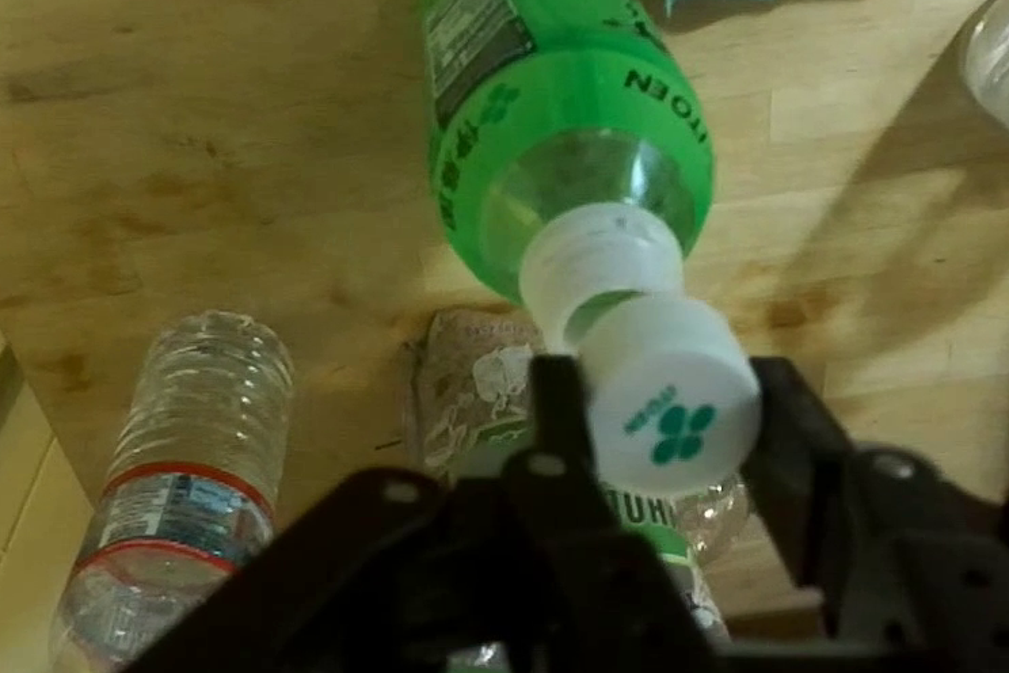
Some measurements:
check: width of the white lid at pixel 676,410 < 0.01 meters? no
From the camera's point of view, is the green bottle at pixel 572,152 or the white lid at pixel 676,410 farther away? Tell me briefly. The more distant is the green bottle.
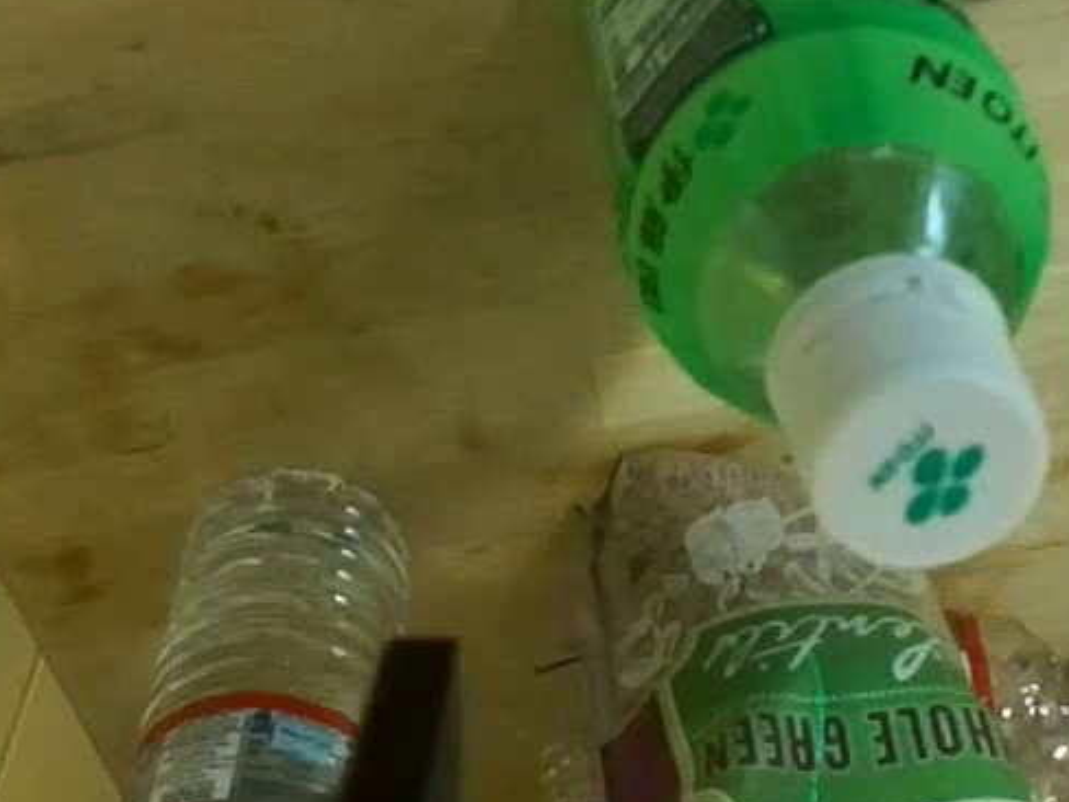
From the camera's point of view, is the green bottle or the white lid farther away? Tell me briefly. The more distant is the green bottle.
